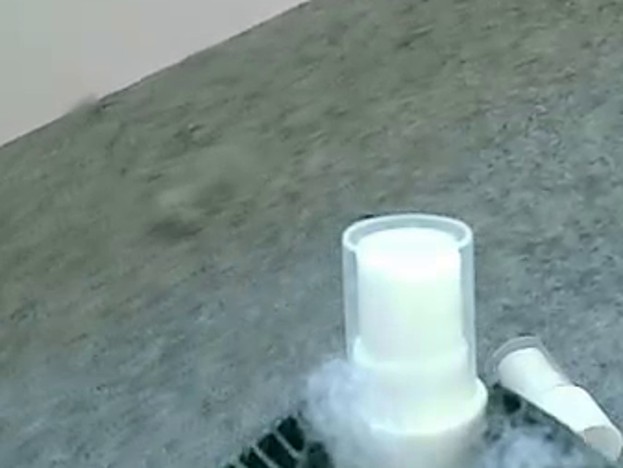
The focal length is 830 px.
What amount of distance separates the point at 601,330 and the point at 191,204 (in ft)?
0.58

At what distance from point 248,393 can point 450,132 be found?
128mm

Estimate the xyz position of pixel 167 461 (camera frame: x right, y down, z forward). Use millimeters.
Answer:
(-46, 72, 266)

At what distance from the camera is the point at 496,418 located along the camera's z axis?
0.11m

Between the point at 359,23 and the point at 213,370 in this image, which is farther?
the point at 359,23

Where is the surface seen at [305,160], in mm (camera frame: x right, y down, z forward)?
(-2, -30, 341)

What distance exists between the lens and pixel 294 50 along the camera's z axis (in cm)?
39.4

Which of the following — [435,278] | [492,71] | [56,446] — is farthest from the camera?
[492,71]

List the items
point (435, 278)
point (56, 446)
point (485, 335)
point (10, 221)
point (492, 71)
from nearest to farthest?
1. point (435, 278)
2. point (485, 335)
3. point (56, 446)
4. point (492, 71)
5. point (10, 221)

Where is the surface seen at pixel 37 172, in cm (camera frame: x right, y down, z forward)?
(-12.5, -2.7, 39.9)

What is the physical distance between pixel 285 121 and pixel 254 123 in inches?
0.60

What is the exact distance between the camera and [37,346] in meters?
0.32

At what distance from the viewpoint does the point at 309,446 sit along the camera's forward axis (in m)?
0.12

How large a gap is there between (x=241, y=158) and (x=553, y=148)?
0.427 ft

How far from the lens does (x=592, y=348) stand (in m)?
0.24

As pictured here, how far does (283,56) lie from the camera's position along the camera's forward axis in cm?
39.4

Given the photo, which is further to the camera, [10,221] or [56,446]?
[10,221]

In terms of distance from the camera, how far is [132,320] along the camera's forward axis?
0.31 m

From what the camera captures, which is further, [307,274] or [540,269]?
[307,274]

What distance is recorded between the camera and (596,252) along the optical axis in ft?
0.86

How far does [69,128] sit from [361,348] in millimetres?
336

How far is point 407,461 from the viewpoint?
111mm

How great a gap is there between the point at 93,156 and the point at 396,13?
15.2 cm
